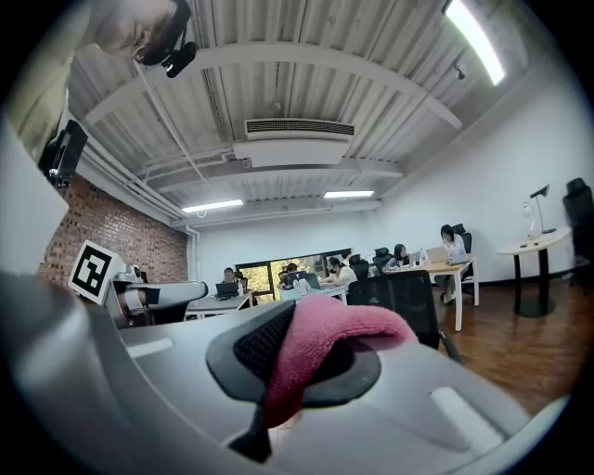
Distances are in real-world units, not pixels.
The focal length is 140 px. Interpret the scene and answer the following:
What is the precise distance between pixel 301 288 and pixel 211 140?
227.8cm

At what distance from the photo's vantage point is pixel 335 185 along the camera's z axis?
3.34 m

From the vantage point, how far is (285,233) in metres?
3.78

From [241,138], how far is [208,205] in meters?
1.26

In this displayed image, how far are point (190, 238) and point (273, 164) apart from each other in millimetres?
3115

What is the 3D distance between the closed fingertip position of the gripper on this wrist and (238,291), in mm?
2275

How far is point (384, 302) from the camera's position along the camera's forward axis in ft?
2.11

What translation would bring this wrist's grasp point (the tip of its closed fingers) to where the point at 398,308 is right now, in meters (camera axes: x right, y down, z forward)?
(0.520, 0.339, 0.478)

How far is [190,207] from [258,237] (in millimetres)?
1840

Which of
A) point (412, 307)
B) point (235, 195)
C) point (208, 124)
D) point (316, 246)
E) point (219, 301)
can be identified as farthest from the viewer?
point (316, 246)

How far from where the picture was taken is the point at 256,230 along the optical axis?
3.65m

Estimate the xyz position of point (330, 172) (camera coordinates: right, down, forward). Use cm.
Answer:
(55.9, -107.8, 233.8)

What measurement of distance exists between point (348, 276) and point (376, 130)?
223.9 cm

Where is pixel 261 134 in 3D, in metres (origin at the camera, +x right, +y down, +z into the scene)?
(-0.429, -1.117, 1.363)

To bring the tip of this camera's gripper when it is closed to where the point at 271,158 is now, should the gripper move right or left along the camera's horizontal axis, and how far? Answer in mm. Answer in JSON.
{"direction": "left", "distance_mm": 370}

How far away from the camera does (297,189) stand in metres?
3.33

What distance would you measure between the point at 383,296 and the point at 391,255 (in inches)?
89.19

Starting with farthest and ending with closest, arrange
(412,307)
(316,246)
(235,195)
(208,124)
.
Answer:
1. (316,246)
2. (235,195)
3. (208,124)
4. (412,307)

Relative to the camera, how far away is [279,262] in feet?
12.12

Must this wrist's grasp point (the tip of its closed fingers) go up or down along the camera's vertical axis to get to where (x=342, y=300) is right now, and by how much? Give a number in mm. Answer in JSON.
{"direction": "down", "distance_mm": 765}

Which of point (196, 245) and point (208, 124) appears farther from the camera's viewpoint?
point (196, 245)

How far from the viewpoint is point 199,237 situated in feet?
10.38

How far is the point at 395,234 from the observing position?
10.378 ft

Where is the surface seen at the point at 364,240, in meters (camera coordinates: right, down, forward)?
(2.011, 0.244, 4.108)

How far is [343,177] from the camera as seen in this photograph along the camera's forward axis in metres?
3.06

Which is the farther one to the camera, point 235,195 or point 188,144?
point 235,195

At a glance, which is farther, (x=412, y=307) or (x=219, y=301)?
(x=219, y=301)
